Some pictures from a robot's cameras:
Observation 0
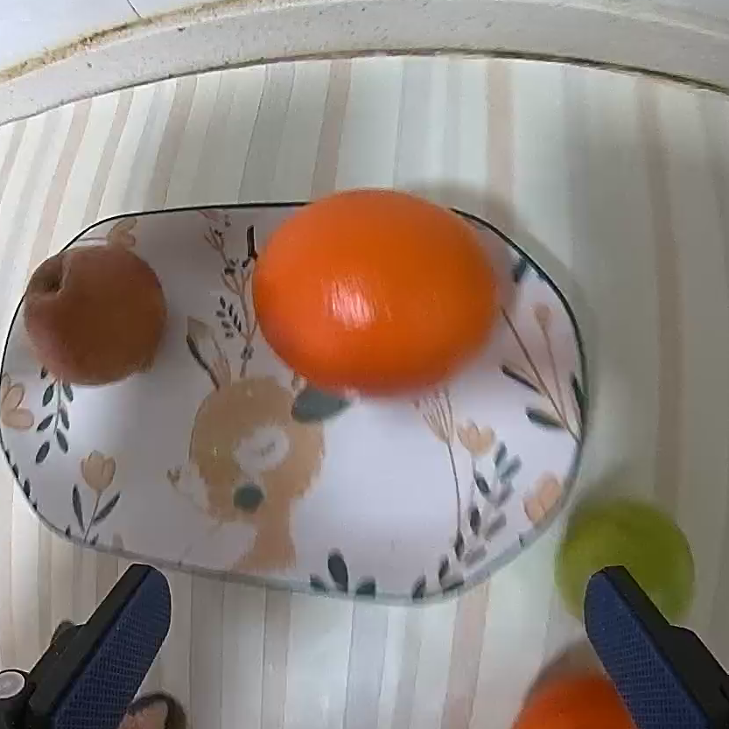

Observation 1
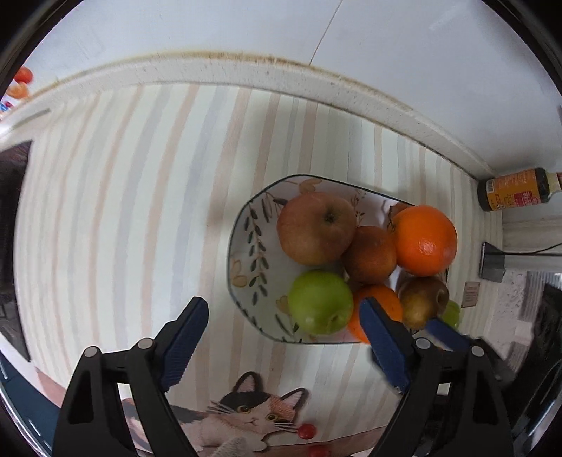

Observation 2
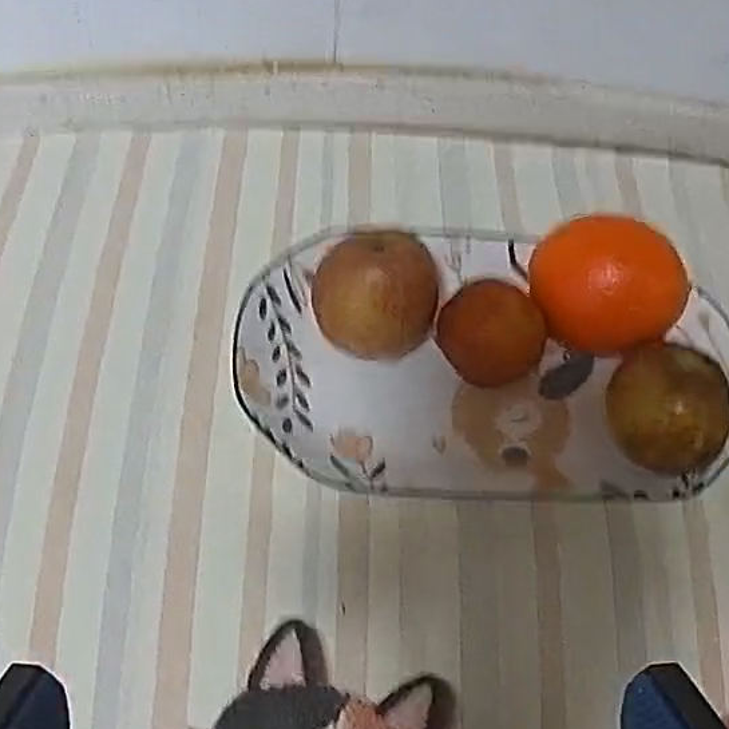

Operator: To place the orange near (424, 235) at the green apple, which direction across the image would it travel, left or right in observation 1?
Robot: left
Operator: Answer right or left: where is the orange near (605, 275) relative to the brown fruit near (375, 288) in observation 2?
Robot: right
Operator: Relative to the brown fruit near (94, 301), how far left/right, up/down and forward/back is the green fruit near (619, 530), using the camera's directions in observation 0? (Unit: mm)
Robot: right: 197, down: 86 and back: 15
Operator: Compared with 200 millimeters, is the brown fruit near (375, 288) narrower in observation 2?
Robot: Yes
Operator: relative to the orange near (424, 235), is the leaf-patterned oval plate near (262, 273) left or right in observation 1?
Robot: left
